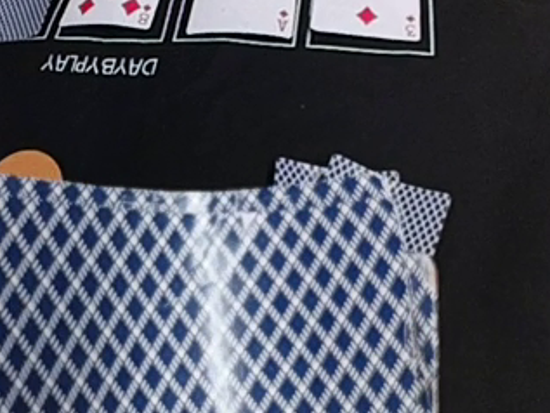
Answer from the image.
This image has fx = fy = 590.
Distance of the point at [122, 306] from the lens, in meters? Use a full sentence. The depth at the point at [122, 306] is 0.068 m.
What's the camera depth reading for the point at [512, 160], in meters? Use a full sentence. The point at [512, 160] appears at a camera distance of 0.275 m.
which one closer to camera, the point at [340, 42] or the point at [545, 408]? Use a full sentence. Depth-wise, of the point at [340, 42] and the point at [545, 408], the nearer is the point at [545, 408].
